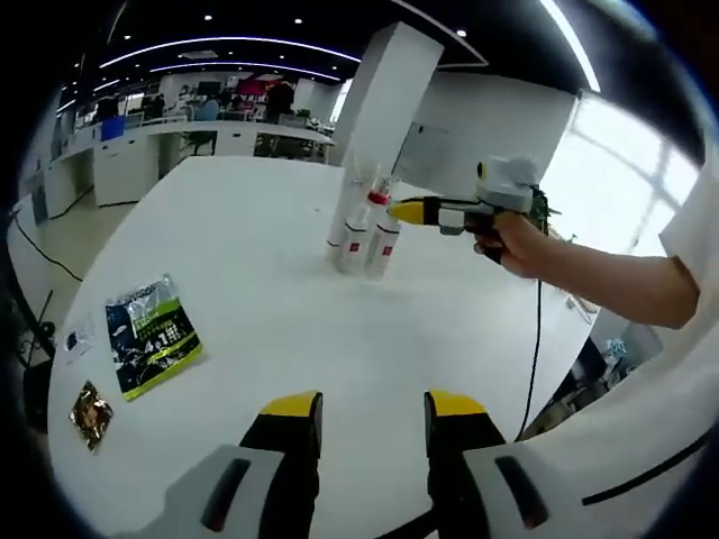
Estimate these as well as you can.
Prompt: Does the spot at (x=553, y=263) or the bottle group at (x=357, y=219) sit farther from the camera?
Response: The farther one is the bottle group at (x=357, y=219).

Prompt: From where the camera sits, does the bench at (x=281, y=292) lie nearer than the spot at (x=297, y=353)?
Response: No

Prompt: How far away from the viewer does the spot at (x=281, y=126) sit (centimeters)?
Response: It's about 243.3 cm away.

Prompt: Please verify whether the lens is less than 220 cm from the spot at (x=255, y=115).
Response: No

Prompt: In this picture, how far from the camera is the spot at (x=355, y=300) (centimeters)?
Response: It's roughly 35.0 cm from the lens.

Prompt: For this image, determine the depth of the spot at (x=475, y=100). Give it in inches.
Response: Maybe 85.7 in.

